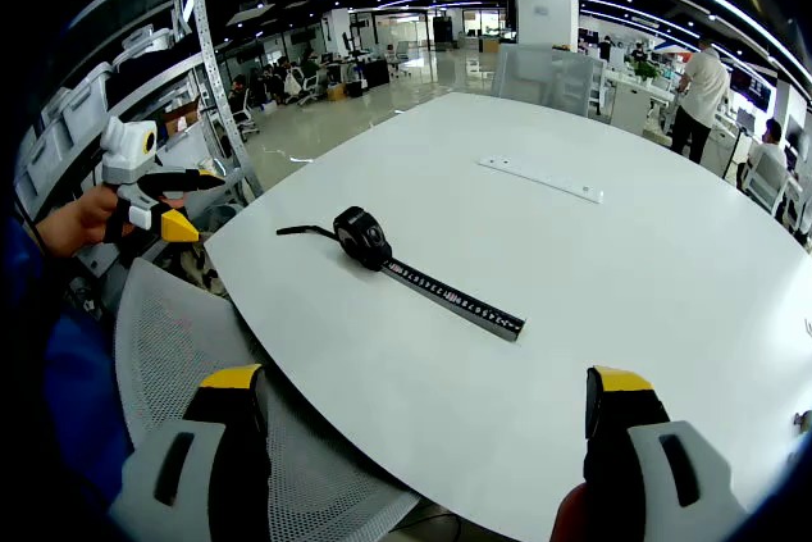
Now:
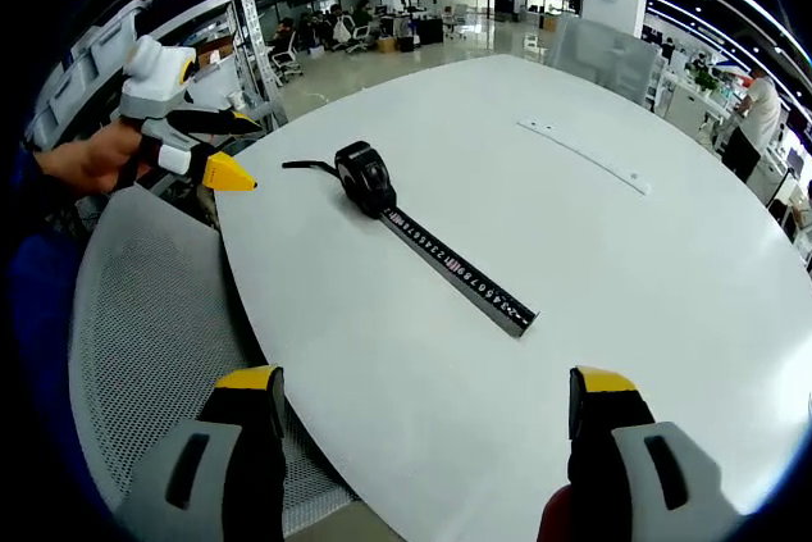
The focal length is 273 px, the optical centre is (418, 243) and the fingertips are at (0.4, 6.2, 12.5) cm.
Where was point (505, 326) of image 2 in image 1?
[502, 335]
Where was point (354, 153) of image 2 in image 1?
[351, 218]
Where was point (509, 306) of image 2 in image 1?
[502, 319]
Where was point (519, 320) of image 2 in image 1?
[512, 328]
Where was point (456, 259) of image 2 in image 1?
[453, 292]
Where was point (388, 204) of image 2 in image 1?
[386, 257]
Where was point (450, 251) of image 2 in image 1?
[446, 287]
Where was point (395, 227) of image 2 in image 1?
[395, 275]
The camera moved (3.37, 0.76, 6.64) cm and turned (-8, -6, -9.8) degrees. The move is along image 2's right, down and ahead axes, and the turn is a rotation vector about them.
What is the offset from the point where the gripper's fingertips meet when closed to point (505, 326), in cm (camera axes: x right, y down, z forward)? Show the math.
In image 1: (502, 335)
Lens distortion: too large to triangulate
Estimated depth ≈ 24.0 cm
Right of the camera ≈ 8.3 cm
Down from the camera ≈ 7.8 cm
From the fingertips = (right, down, depth) - fingertips = (8.3, 7.8, 24.0) - (0.4, 6.2, 12.5) = (7.9, 1.6, 11.5) cm
Between the fingers? no
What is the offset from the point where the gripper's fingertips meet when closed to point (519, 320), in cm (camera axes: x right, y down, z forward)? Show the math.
In image 1: (512, 328)
Lens distortion: too large to triangulate
Estimated depth ≈ 23.3 cm
Right of the camera ≈ 9.3 cm
Down from the camera ≈ 7.1 cm
From the fingertips = (right, down, depth) - fingertips = (9.3, 7.1, 23.3) - (0.4, 6.2, 12.5) = (8.9, 0.9, 10.8) cm
Between the fingers? no
